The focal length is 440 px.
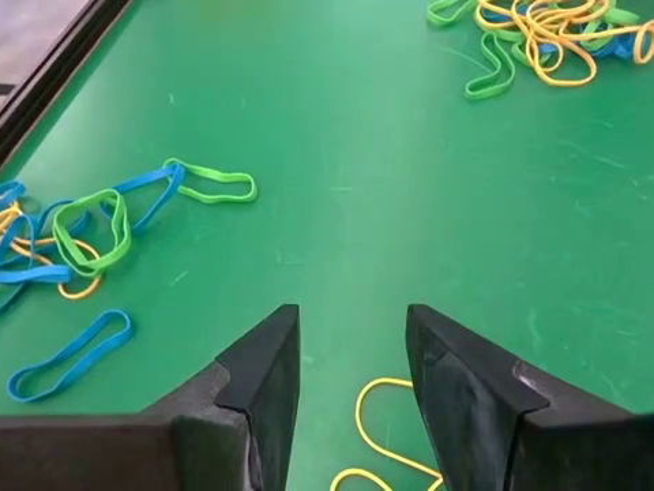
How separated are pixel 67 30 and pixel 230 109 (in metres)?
0.22

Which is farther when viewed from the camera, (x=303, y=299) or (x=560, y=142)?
(x=560, y=142)

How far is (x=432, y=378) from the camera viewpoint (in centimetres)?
8.8

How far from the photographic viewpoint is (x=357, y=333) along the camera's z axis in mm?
242

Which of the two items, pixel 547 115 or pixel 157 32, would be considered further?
pixel 157 32

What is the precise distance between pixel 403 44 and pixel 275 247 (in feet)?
0.68

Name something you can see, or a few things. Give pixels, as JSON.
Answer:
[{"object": "loose yellow rubber band", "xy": [383, 437]}]

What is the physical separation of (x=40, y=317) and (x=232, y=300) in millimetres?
129

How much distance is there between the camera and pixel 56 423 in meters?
0.03

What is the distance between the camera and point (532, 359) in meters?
0.22

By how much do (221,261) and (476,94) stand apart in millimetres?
212

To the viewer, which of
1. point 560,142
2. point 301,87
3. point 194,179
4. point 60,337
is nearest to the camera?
point 60,337

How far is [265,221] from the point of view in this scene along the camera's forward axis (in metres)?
0.29

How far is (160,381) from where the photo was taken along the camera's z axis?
0.795 feet

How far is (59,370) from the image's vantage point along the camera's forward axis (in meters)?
0.25

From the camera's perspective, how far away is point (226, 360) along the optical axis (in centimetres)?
7.4

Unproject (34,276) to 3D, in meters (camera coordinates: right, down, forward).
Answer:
(-0.187, 0.020, 0.273)

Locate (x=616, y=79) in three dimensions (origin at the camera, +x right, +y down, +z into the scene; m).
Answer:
(0.201, -0.115, 0.311)
